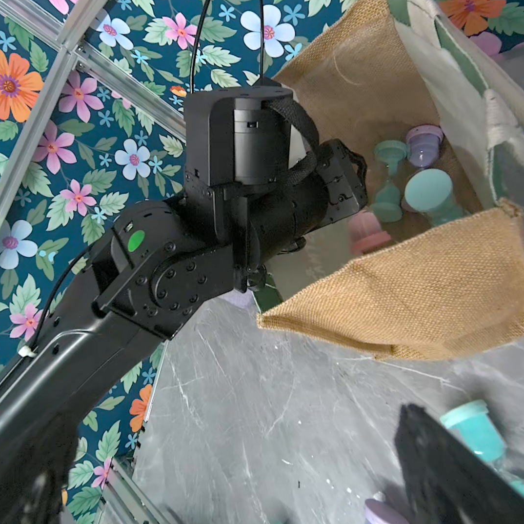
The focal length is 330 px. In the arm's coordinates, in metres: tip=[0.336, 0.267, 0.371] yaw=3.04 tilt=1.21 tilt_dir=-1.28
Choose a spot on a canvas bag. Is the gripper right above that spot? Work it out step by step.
Canvas bag: at (447, 294)
Where the gripper would land: (496, 455)
Error right in the image: about 0.030 m (measured in the arm's xy plane; from this camera angle, the point appears left of the landing spot)
Error up in the image: about 0.094 m
Image right, in the arm's axes = (cos(yaw), sin(yaw)) = (cos(3.04), sin(3.04)) = (-0.995, 0.101)
Image up, in the arm's axes = (-sin(yaw), cos(yaw)) = (-0.101, -0.995)
Move = error right * image right + error up * image up = 0.030 * (-0.995, 0.101) + 0.094 * (-0.101, -0.995) = (-0.039, -0.090) m
Target = tip + move = (0.336, 0.267) + (-0.039, -0.090) = (0.297, 0.177) m
Distance to move = sqrt((-0.039)^2 + (-0.090)^2) = 0.098 m
Lined up (within 0.02 m)? 0.098 >= 0.02, so no
